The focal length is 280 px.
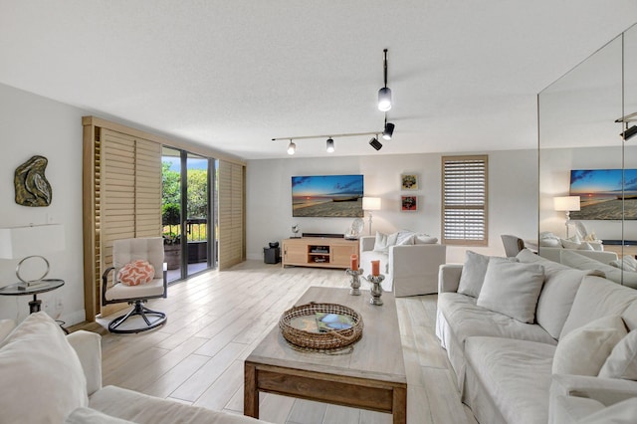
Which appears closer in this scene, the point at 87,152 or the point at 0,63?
the point at 0,63

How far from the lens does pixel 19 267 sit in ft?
8.15

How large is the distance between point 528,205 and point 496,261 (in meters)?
4.00

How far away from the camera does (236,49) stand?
1955 mm

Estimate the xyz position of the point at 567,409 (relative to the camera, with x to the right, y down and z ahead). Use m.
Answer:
(0.82, 0.65, 0.93)

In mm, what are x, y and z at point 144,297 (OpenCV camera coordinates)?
(-1814, 889, 2963)

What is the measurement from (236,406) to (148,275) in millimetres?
2019

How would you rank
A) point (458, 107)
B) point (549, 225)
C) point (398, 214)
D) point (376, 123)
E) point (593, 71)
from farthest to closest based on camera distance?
1. point (398, 214)
2. point (376, 123)
3. point (458, 107)
4. point (549, 225)
5. point (593, 71)

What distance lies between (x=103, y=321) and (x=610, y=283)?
4405mm

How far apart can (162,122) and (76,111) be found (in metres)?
0.85

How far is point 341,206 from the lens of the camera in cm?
612

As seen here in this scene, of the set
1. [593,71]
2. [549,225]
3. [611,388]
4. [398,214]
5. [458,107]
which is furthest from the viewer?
[398,214]

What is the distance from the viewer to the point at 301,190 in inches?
248

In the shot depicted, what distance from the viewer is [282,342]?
1563 millimetres

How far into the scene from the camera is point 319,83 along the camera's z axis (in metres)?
2.49

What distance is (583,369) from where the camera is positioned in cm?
118

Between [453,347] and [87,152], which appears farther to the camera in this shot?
[87,152]

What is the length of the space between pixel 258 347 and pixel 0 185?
9.32ft

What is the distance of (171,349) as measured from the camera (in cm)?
253

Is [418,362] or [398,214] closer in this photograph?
[418,362]

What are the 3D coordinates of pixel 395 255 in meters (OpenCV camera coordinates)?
(1.08, 0.61, 3.99)

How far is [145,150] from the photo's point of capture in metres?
3.86

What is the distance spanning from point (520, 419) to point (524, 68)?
7.86 ft
